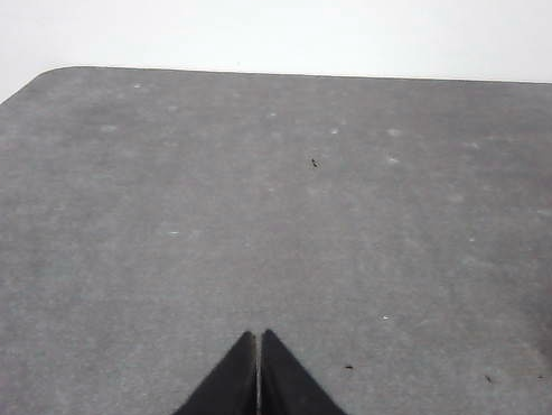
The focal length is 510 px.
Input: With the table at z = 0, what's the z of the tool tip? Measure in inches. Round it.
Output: approximately 5 in
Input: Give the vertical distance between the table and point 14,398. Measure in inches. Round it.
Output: approximately 0 in
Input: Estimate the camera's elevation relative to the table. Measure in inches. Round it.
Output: approximately 8 in
